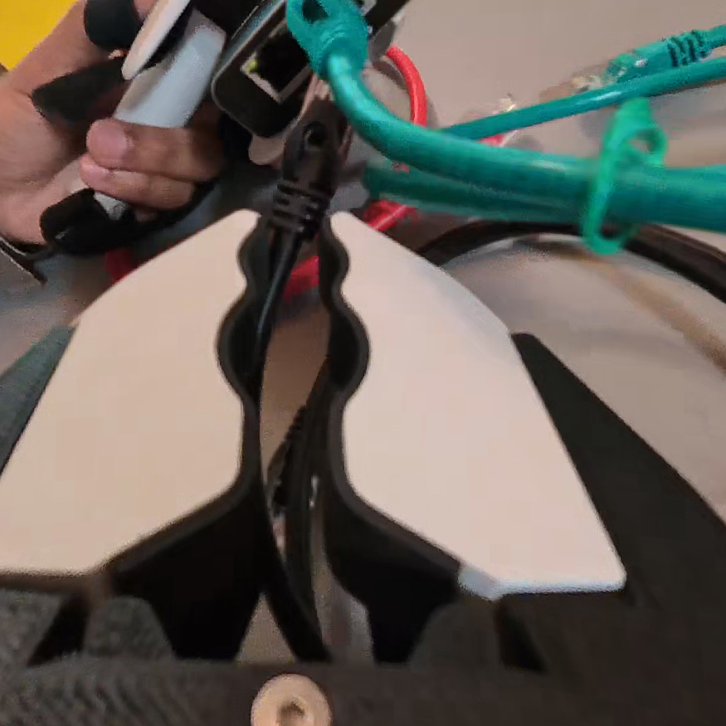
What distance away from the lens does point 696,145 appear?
19.8 centimetres

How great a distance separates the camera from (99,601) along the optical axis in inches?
2.55

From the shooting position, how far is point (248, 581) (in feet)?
0.60

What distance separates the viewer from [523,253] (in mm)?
203

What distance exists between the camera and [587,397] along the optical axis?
91mm

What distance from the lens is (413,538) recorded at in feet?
0.24

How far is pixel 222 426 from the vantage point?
81 mm

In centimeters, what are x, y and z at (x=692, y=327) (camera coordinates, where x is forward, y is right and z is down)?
(17.6, 8.0, -1.1)

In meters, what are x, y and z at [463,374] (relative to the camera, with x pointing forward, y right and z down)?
(0.092, 0.013, 0.000)

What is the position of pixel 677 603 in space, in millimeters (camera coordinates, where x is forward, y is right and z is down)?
(71, 29, 21)

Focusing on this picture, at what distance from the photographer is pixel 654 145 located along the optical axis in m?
0.10

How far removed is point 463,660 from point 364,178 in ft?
0.34

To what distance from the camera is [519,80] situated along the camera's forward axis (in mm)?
236
